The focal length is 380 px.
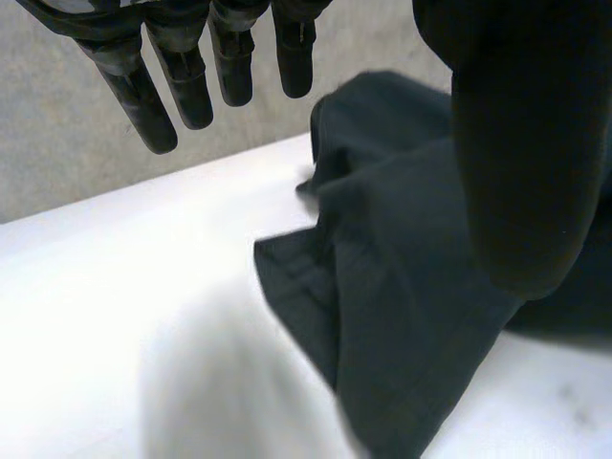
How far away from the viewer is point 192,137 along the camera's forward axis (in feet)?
2.15

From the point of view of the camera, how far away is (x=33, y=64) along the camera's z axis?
0.54 m

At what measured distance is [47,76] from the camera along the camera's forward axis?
1.821 feet

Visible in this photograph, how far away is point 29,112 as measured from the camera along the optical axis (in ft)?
1.85

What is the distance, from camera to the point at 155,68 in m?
0.60

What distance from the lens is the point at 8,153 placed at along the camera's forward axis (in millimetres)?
576

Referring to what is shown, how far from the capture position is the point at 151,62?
59.6 centimetres

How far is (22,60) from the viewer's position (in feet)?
1.76

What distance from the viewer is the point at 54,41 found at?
1.772 feet
